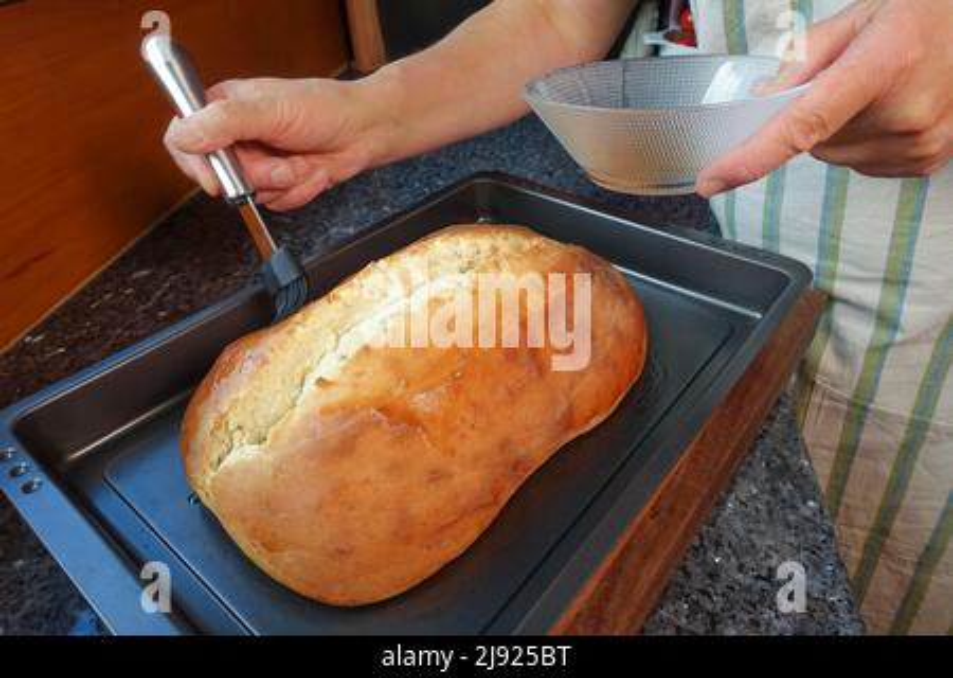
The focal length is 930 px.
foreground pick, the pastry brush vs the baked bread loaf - the baked bread loaf
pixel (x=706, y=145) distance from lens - 534 mm
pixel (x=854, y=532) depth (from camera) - 750 mm
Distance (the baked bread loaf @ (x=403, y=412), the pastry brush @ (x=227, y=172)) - 236 mm
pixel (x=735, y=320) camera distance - 634 mm
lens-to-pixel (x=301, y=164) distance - 710 mm
